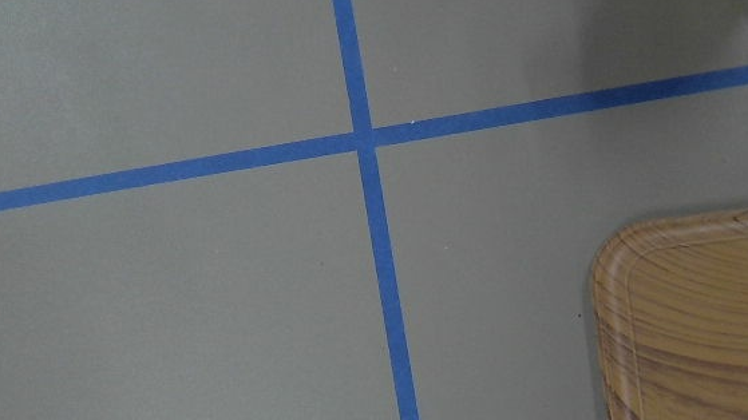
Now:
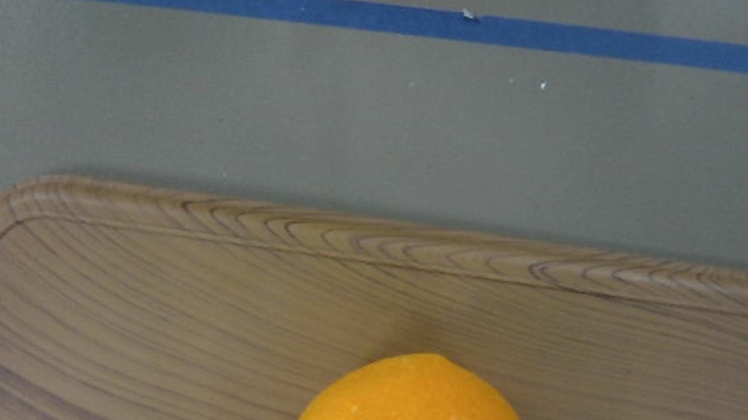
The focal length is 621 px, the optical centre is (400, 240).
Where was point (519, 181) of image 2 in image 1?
out of view
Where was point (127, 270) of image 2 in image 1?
[715, 269]
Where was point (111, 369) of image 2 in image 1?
[721, 332]
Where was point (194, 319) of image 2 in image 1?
out of view
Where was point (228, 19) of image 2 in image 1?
[711, 94]
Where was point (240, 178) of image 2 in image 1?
[747, 193]
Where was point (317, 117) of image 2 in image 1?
out of view
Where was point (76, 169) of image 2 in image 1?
[641, 216]
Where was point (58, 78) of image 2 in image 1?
[613, 161]
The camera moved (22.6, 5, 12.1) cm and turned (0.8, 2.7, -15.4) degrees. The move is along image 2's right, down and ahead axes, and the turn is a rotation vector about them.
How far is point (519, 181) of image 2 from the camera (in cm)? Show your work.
Same point in image 1: out of view, so can't triangulate
Depth ≈ 22.2 cm
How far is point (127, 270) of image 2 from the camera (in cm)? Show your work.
Same point in image 1: (715, 269)
Lens distortion: small
With the camera's turn undone = (715, 269) rotated by (-0.8, -2.7, 15.4) degrees = (660, 354)
Shift in x = 660 - 127 = 533 px
Pixels from centre = 660 - 400 = 260 px
Depth = (focal length · move right - pixels from centre · move ahead) / shift = (621 · 22.6 - 260 · 12.1) / 533 = (14034.6 - 3146) / 533 = 10888.6 / 533 = 20.4 cm
